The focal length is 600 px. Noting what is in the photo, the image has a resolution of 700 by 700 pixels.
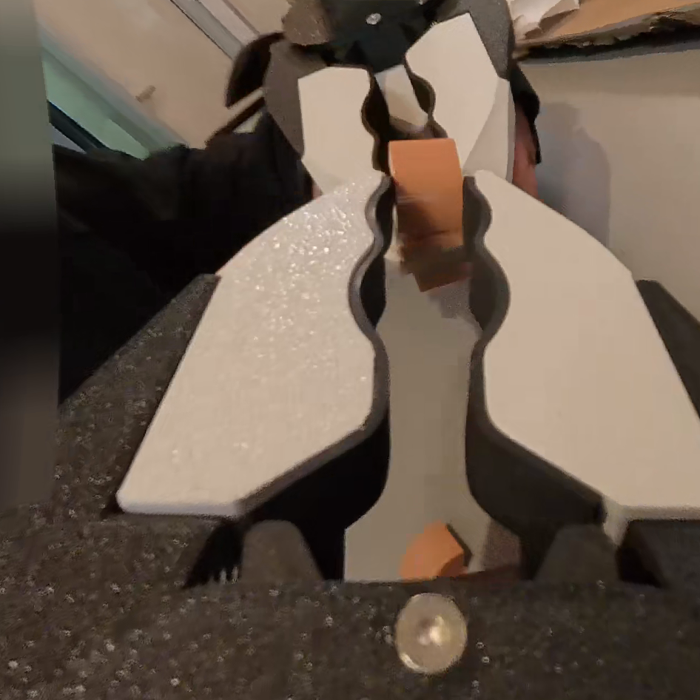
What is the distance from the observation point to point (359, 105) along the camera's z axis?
18.7cm

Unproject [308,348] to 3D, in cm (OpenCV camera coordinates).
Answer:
(-0.5, -0.2, 8.5)

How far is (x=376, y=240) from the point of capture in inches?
3.99

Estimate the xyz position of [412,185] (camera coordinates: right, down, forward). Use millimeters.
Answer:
(15, -40, 133)

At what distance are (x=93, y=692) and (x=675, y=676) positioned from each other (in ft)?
0.149

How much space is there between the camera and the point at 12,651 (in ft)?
0.206

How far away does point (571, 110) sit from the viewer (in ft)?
0.945

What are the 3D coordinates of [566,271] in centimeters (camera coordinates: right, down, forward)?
(3.5, -1.4, 9.2)

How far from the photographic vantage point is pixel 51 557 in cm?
6.8

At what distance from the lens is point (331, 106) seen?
19.2 centimetres

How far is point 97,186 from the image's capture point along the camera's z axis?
0.422 metres

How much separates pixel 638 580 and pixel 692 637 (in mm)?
12

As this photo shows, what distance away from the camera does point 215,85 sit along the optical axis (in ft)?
9.732

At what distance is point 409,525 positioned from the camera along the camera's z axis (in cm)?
22.5
